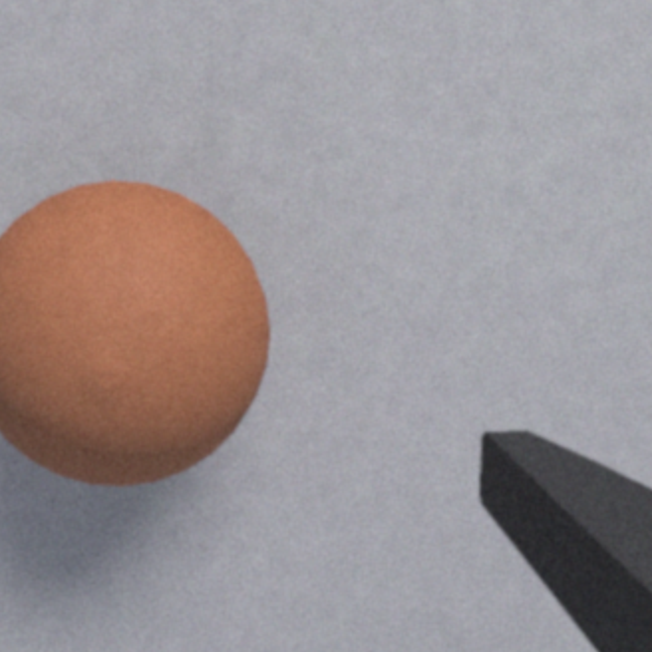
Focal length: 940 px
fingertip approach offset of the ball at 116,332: 42mm
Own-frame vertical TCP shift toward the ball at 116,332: up
